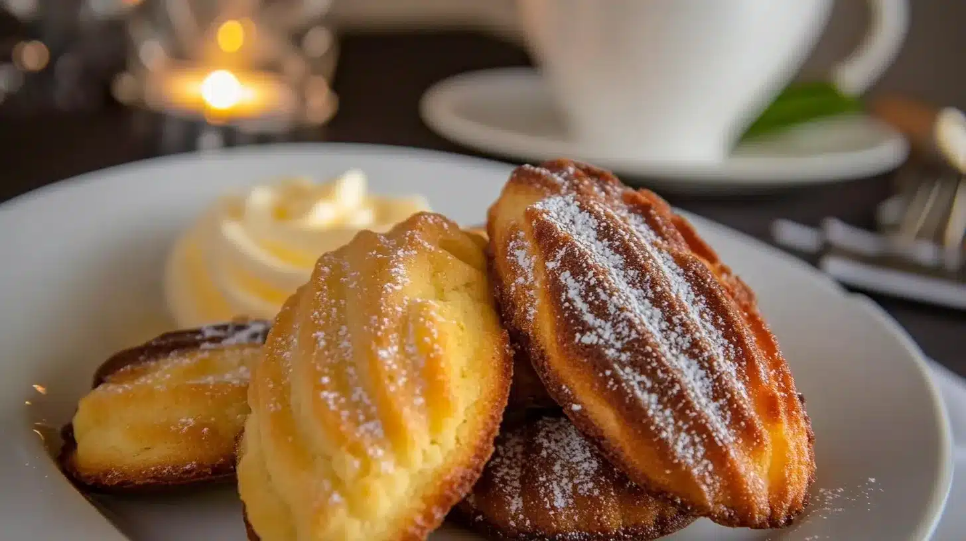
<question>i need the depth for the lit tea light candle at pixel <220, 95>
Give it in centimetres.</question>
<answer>Close to 36.7 centimetres.</answer>
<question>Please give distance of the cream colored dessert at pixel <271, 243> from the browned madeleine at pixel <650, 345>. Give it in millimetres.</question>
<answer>Just about 96 millimetres.</answer>
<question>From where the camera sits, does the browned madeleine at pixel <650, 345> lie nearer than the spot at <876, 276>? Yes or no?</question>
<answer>Yes.</answer>
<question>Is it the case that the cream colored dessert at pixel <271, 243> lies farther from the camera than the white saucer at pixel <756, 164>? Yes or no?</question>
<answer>No.</answer>
